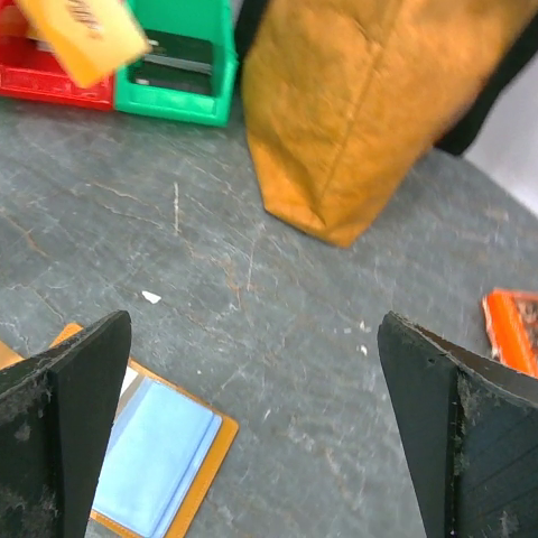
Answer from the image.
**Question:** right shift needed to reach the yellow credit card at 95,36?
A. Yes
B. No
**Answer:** B.

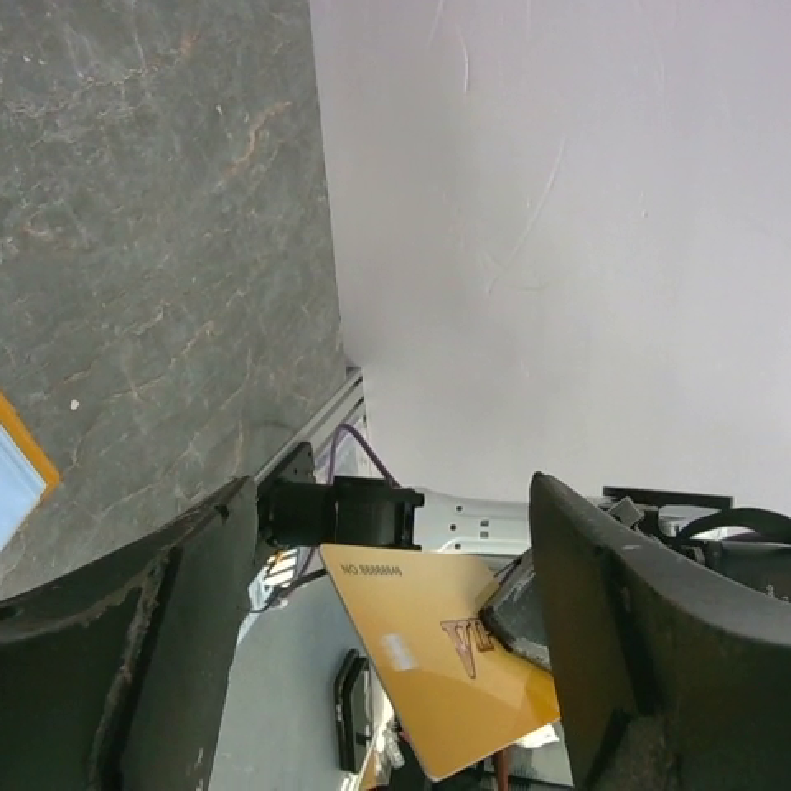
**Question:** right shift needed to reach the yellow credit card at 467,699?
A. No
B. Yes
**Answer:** B.

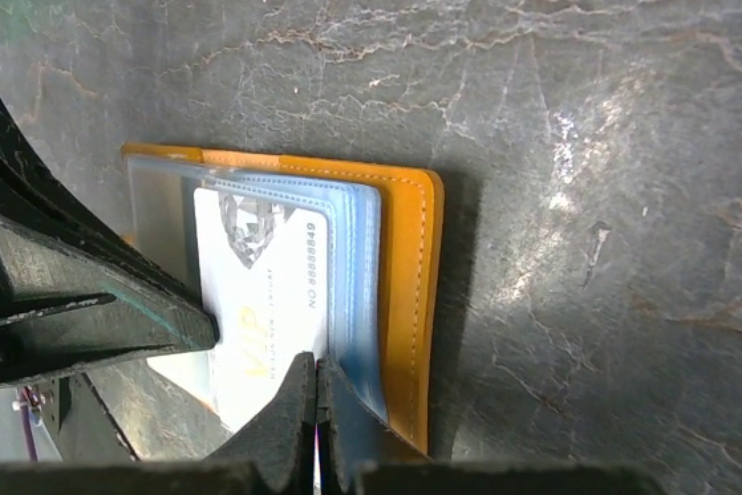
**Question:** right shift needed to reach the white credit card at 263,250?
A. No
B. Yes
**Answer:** A.

